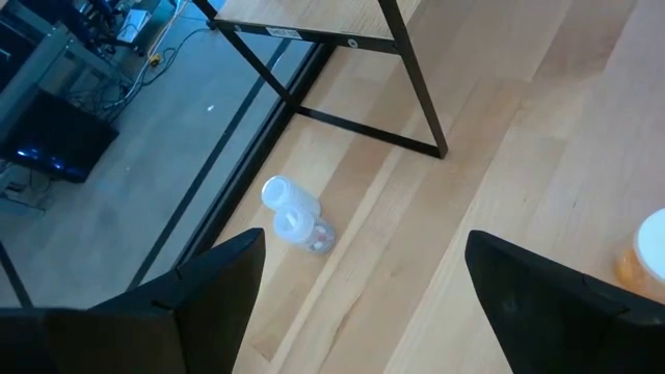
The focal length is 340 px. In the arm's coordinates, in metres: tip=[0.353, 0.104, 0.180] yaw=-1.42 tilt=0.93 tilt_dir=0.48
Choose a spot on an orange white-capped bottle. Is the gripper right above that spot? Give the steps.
Orange white-capped bottle: at (647, 271)
Going straight down, the gripper lands at: (447, 323)
Offset right in the image ≈ 0.113 m
Offset up in the image ≈ 0.011 m
Image right, in the arm's axes = (cos(yaw), sin(yaw)) = (cos(-1.42), sin(-1.42)) = (0.150, -0.989)
Image up, in the arm's axes = (-sin(yaw), cos(yaw)) = (0.989, 0.150)
Move = offset right * image right + offset up * image up = 0.113 * (0.150, -0.989) + 0.011 * (0.989, 0.150) = (0.028, -0.110) m
Target = tip + move = (0.353, 0.104) + (0.028, -0.110) = (0.381, -0.006) m
Length of the move = sqrt(0.028^2 + (-0.110)^2) = 0.114 m
Lined up (within 0.02 m)? 0.114 >= 0.02, so no
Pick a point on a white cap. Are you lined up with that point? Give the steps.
White cap: at (294, 222)
Going straight down, the gripper lands at: (447, 323)
Offset right in the image ≈ -0.107 m
Offset up in the image ≈ 0.082 m
Image right, in the arm's axes = (cos(yaw), sin(yaw)) = (cos(-1.42), sin(-1.42)) = (0.150, -0.989)
Image up, in the arm's axes = (-sin(yaw), cos(yaw)) = (0.989, 0.150)
Move = offset right * image right + offset up * image up = -0.107 * (0.150, -0.989) + 0.082 * (0.989, 0.150) = (0.065, 0.118) m
Target = tip + move = (0.353, 0.104) + (0.065, 0.118) = (0.418, 0.222) m
Length of the move = sqrt(0.065^2 + 0.118^2) = 0.135 m
Lined up (within 0.02 m)? 0.135 >= 0.02, so no
